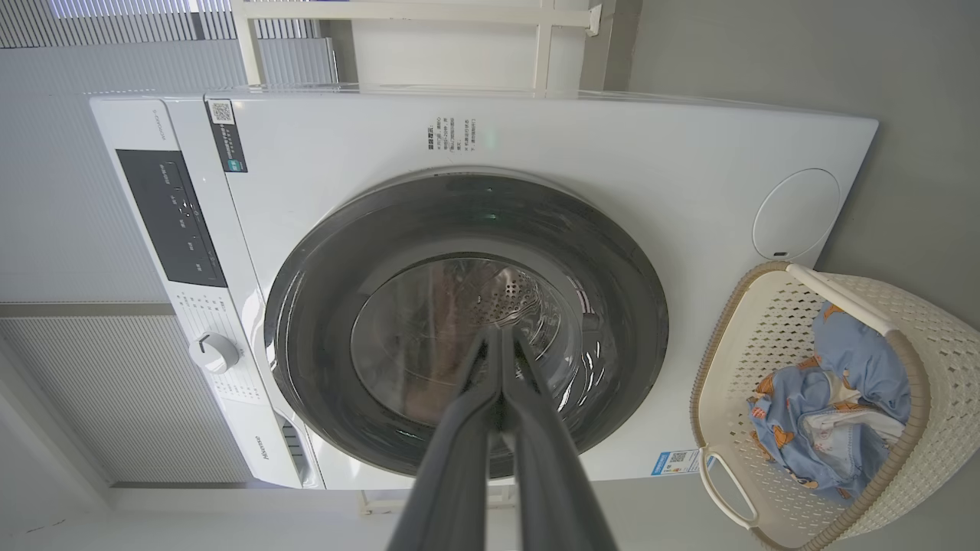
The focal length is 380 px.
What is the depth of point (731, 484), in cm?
46.3
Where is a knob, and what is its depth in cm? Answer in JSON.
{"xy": [214, 352], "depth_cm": 45.2}
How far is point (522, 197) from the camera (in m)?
0.339
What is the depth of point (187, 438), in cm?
171.3
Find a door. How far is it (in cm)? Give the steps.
Position in the image: (321, 305)
Endpoints: (274, 345), (663, 290)
Size in pixels = √((663 - 274)² + (345 - 290)²) = 393 px
Physical size ≈ 41.9 cm
Distance from the camera = focal length × physical size / size in pixels = 380 × 41.9 / 393 = 40.5 cm
